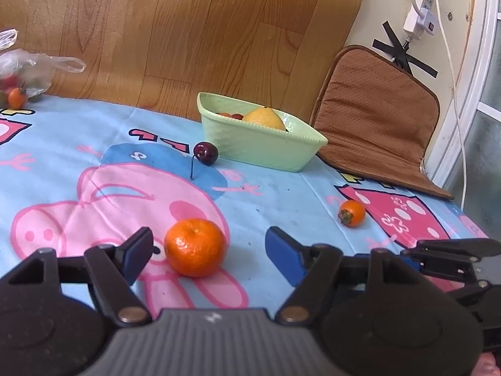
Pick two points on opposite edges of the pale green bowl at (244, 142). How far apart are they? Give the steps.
Real span ≈ 14.7 cm
Edges: (201, 121), (318, 150)
Apparent span = √((318 − 201)² + (150 − 121)²) = 121 px
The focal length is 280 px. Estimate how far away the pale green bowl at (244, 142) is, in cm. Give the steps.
Depth = focal length × real span / apparent span = 280 × 14.7 / 121 = 34.0 cm
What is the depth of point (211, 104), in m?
0.441
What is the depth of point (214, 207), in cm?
23.2
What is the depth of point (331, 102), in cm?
49.5
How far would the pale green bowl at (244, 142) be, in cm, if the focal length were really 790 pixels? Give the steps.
Depth = focal length × real span / apparent span = 790 × 14.7 / 121 = 96.0 cm
